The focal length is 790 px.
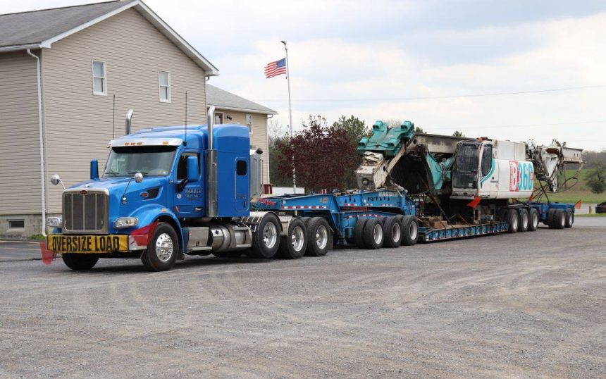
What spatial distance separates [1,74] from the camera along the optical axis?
93.0 feet

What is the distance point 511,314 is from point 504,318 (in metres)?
0.33

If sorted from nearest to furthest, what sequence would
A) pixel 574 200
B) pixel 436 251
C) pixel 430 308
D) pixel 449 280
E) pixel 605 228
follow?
pixel 430 308 → pixel 449 280 → pixel 436 251 → pixel 605 228 → pixel 574 200

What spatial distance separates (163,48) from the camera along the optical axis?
33.1m

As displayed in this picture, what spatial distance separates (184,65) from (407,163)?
1176 centimetres

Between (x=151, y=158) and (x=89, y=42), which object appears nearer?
(x=151, y=158)

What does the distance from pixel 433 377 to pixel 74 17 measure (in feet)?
87.8

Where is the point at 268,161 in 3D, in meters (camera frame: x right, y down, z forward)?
(-1.98, -1.58, 44.78)

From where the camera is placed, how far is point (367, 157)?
84.1ft

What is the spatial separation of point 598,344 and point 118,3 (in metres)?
26.9

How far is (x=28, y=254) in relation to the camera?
22156 mm

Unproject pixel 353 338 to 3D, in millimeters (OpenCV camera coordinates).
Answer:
(567, 1676, 8852)

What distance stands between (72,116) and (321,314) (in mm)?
20647

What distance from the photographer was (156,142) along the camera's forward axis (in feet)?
55.1

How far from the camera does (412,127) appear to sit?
26.5m

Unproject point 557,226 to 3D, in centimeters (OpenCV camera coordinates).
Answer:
(1127, 164, 3491)

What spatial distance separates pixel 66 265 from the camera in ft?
58.4

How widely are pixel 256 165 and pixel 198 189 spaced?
235cm

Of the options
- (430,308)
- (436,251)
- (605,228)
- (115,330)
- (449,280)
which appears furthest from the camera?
(605,228)

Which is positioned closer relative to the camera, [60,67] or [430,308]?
[430,308]

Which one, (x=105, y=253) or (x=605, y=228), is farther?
(x=605, y=228)

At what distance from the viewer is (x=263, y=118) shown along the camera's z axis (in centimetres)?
4831

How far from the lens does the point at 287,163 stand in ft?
134
